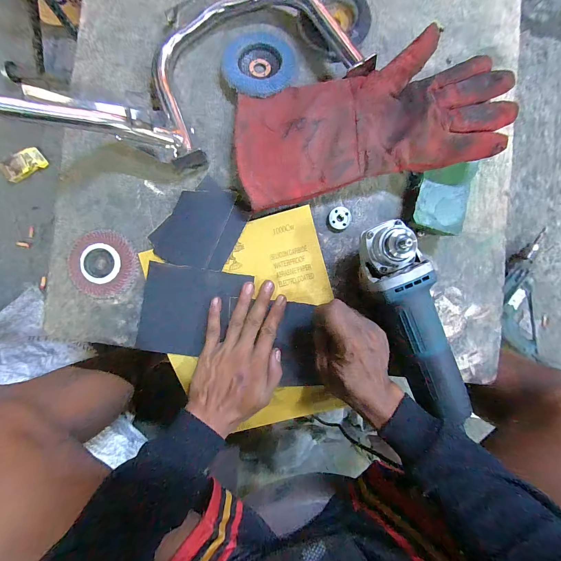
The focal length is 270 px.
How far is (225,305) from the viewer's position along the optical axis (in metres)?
0.351

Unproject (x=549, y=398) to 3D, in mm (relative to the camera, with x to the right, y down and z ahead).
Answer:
(345, 152, 345)

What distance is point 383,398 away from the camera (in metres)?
0.304

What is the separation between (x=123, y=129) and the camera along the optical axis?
30.4cm

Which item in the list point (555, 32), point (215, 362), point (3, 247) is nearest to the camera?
point (215, 362)

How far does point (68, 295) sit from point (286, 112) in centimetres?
35.9

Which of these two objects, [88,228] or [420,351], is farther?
[88,228]

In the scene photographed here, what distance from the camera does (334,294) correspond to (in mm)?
360

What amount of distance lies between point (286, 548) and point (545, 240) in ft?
3.460

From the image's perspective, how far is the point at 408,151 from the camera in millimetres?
320

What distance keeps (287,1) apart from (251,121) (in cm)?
14.9

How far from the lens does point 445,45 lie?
378 mm

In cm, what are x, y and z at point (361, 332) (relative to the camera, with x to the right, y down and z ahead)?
(8.6, 5.6, 28.9)

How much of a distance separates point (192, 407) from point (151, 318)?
0.407ft

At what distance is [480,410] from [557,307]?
678mm

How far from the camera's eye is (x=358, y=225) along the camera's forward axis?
36.1 centimetres

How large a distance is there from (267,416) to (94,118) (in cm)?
41.8

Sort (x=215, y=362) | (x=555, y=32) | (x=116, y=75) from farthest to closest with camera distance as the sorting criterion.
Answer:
(x=555, y=32)
(x=116, y=75)
(x=215, y=362)

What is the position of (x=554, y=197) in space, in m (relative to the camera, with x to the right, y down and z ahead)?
(0.871, -0.262, 0.855)

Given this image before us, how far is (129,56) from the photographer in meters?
0.365

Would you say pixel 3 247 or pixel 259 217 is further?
pixel 3 247

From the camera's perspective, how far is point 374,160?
322 mm

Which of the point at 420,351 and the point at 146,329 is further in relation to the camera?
the point at 146,329
